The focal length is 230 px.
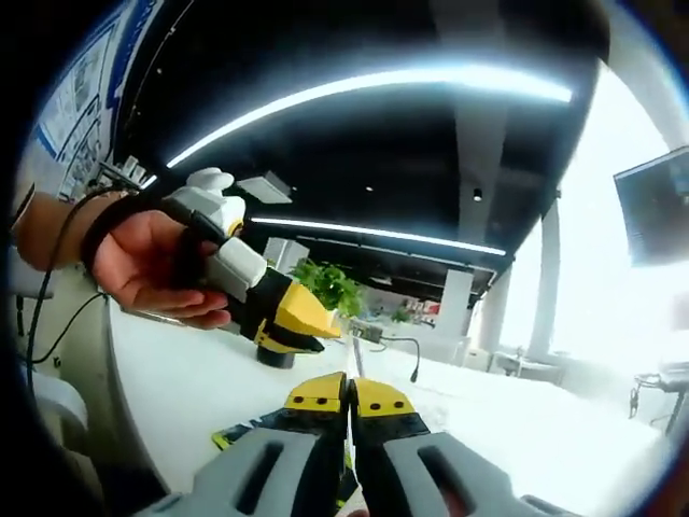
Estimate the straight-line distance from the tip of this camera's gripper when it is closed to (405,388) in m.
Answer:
0.440

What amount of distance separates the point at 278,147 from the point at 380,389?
11.462ft

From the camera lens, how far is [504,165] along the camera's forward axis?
2.039 m

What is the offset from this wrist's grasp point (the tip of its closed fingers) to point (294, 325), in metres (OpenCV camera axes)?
(-0.053, -0.016, 0.015)

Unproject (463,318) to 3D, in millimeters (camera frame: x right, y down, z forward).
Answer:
(2501, 1247, 4912)

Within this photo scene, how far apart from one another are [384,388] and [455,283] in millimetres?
5587

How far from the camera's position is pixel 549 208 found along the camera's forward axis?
6.832 ft

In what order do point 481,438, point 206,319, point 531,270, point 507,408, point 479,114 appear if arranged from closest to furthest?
point 206,319
point 481,438
point 507,408
point 479,114
point 531,270

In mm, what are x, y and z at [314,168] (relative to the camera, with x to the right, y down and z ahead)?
(-648, -1467, 3189)

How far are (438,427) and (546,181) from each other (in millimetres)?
2990

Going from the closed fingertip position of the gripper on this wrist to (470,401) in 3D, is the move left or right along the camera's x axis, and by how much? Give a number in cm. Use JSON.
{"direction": "right", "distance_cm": 26.6}

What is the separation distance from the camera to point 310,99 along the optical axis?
5.622 ft

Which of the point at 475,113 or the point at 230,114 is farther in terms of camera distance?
the point at 230,114

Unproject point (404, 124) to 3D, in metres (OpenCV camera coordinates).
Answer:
(0.491, -1.498, 2.054)

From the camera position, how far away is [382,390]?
89mm

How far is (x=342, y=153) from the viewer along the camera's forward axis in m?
2.752

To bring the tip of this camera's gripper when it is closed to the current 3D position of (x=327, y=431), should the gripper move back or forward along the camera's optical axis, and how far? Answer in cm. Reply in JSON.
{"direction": "back", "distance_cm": 6.8}

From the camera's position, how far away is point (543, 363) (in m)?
1.455

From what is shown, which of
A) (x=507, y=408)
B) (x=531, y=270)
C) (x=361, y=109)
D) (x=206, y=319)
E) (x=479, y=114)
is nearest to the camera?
(x=206, y=319)

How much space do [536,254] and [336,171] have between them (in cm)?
314.7

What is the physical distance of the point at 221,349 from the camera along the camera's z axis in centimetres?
35.8

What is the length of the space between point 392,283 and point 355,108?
162.03 inches

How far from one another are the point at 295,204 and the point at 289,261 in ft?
5.360

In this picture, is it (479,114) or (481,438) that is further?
(479,114)

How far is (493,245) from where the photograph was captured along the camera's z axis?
12.022ft

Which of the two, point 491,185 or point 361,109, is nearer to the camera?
point 361,109

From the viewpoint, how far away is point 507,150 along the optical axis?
1.827 m
